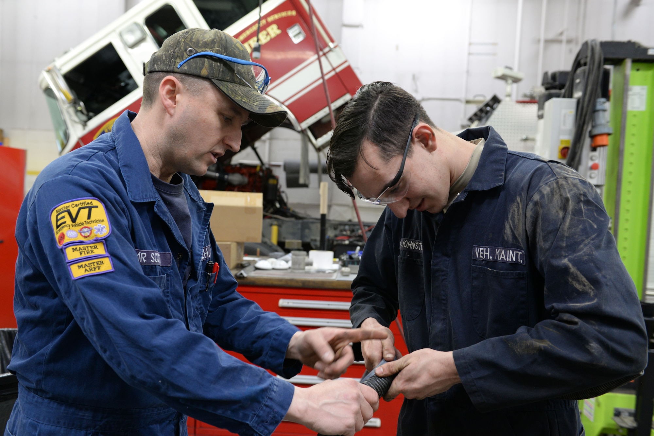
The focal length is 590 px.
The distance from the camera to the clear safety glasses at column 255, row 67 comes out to 1140 mm.
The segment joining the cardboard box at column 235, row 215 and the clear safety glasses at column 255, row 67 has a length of 1105 mm.
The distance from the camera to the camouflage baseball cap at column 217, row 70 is 1006 mm.
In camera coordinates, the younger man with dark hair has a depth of 1025 mm.
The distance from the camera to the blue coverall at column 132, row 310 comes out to 847 mm.
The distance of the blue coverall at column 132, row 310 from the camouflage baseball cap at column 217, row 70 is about 428 mm.
